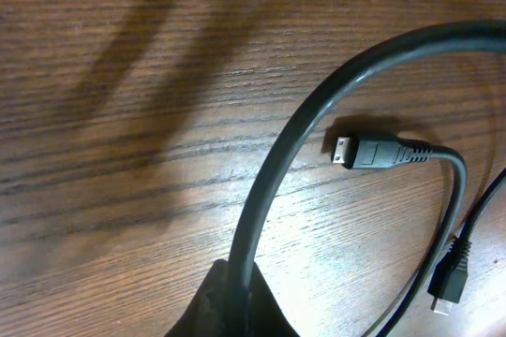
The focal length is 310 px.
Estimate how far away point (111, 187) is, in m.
0.09
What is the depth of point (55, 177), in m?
0.08
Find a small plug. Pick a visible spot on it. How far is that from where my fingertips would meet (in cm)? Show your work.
Where the fingertips would meet: at (237, 276), depth ≈ 9.5 cm
Small plug: at (449, 279), depth ≈ 20.4 cm
Ahead = object depth - fingertip depth = 20.4 - 9.5 = 10.9 cm
Right of the fingertips ≈ 14.2 cm
Down from the fingertips ≈ 4.1 cm
Total distance = √(ahead² + right² + down²) = √(10.9² + 14.2² + 4.1²) = 18.4 cm
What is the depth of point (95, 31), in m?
0.07
